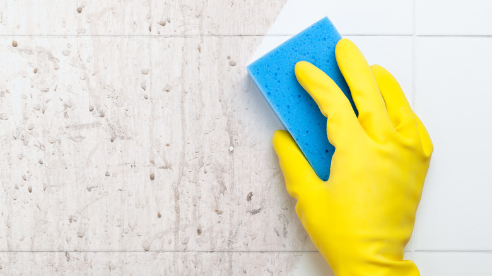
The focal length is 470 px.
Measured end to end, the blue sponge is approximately 5.1 inches.
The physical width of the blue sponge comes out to 3.0 inches.
